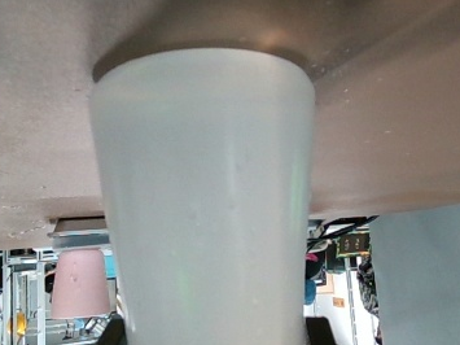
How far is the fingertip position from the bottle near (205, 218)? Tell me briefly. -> Measured at the fingertips, my distance to the bottle near (205, 218) is 6.1 centimeters.
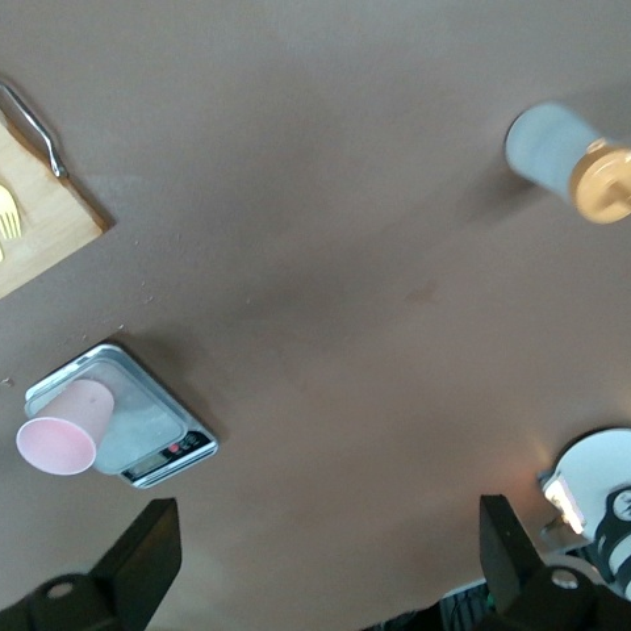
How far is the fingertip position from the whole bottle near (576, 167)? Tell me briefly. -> Measured at the fingertips, my distance to the whole bottle near (576, 167) is 30.2 centimeters.
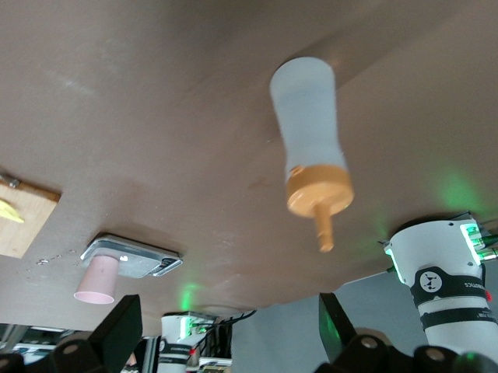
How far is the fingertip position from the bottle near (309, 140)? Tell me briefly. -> Measured at the fingertips, my distance to the bottle near (309, 140) is 15.1 centimeters.
